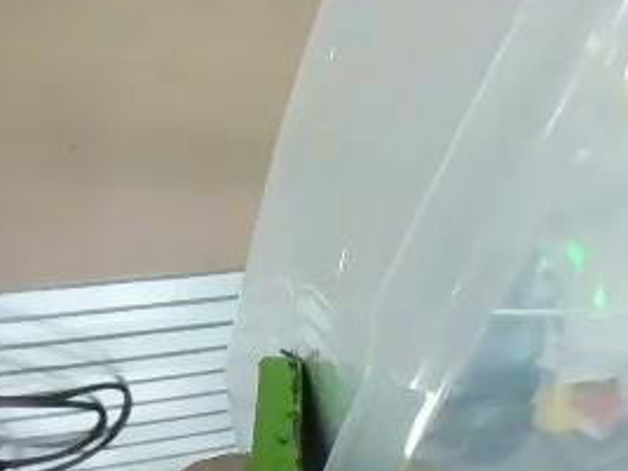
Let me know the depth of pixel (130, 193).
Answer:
About 378 mm
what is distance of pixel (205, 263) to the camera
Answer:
About 428 mm
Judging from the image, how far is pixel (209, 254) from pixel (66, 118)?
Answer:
About 114 mm
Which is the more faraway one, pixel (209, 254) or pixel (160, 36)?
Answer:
Pixel (209, 254)
